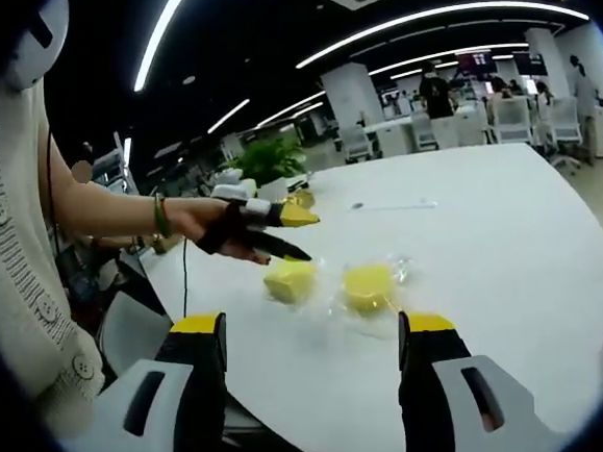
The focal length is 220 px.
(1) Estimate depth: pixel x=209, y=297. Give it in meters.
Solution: It's about 0.533 m away.
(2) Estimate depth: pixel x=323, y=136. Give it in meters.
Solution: It's about 5.241 m away.
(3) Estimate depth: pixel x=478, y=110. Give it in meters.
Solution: It's about 1.917 m away.
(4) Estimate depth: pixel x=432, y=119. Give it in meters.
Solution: It's about 2.204 m away.
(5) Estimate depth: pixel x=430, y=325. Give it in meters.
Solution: It's about 0.079 m away.
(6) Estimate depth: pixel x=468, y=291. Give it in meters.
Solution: It's about 0.245 m away.
